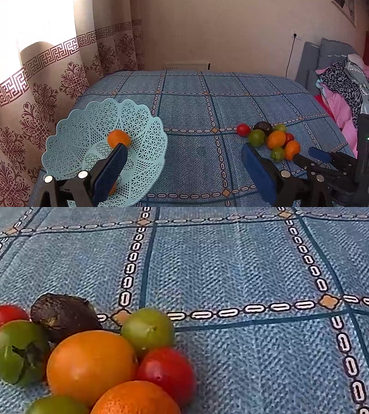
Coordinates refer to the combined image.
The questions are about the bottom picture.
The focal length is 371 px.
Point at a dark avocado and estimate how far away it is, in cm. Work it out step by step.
Location: (64, 314)
Edges: (36, 324), (91, 305)
Span in the image = √((91 − 36)² + (324 − 305)²) = 58 px
True span ≈ 3.0 cm
Depth = focal length × true span ÷ span in the image = 371 × 3.0 ÷ 58 = 19.2 cm
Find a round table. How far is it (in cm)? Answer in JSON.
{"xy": [352, 388], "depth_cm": 16.4}
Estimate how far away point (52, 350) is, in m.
0.188
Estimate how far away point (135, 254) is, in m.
0.270
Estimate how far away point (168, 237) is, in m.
0.289
